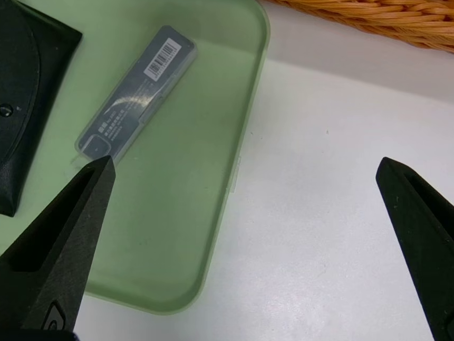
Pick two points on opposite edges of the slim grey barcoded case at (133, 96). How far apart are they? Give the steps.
Real size ≈ 3.6 cm
Endpoints: (118, 84), (155, 112)
Apparent size = sqrt((155 - 118)^2 + (112 - 84)^2) = 46 px
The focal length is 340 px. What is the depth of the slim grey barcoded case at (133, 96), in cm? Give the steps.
Distance = focal length * real size / apparent size = 340 * 3.6 / 46 = 26.6 cm
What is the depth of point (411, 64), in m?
0.283
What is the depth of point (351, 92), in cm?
28.5
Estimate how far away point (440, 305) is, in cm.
8.2
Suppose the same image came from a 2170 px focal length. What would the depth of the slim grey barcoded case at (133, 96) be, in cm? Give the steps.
Distance = focal length * real size / apparent size = 2170 * 3.6 / 46 = 169.8 cm
